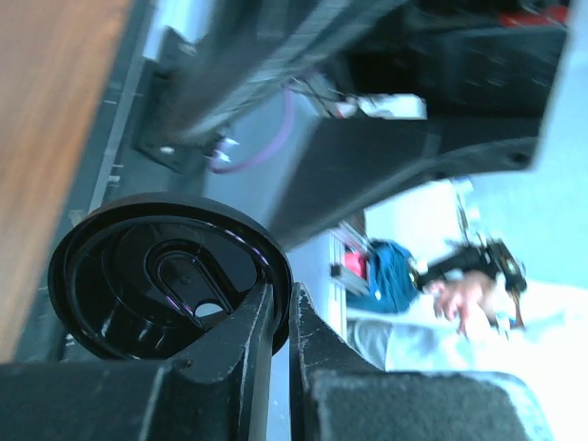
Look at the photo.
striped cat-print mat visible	Nope
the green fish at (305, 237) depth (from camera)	Not in this picture
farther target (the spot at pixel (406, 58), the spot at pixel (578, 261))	The spot at pixel (578, 261)
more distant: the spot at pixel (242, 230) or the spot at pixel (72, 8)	The spot at pixel (72, 8)
